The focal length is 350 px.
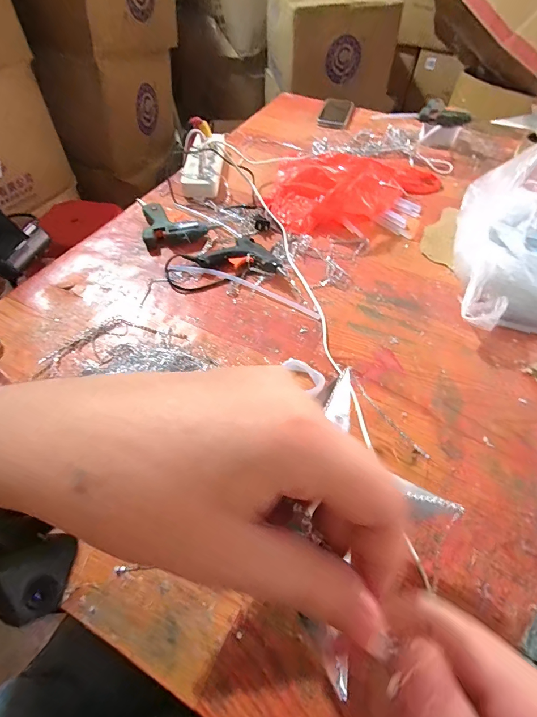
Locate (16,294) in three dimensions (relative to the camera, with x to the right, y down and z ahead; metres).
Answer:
(-0.400, -0.101, 0.550)

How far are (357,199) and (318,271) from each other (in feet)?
0.621

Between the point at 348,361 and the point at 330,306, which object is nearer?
the point at 348,361

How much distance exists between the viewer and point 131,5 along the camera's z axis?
1.390 m

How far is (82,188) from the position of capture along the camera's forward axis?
1.685m

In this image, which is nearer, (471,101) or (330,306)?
(330,306)

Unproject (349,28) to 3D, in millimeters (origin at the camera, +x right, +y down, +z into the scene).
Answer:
(411, -1681, 1769)

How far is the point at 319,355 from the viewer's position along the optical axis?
1.576 ft

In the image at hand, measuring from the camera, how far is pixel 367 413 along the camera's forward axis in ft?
1.381

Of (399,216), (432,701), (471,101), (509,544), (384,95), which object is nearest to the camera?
(432,701)

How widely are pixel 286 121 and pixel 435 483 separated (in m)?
1.025

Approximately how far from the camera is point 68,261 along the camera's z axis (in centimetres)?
60.1

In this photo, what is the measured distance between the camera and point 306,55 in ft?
6.073

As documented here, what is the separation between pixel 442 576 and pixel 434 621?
25.0cm

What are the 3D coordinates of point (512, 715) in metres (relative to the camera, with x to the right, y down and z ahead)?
(0.076, 0.111, 0.108)

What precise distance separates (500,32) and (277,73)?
1229 mm

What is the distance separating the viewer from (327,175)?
71.6 cm

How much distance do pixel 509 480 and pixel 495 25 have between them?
7.129ft

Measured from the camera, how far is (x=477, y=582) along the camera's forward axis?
12.73 inches

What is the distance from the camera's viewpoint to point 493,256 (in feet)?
1.653

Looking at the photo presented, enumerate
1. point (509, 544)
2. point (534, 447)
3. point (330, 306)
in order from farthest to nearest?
point (330, 306) → point (534, 447) → point (509, 544)

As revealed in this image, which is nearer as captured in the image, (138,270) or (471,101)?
(138,270)

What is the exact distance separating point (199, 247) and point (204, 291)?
11.0 cm
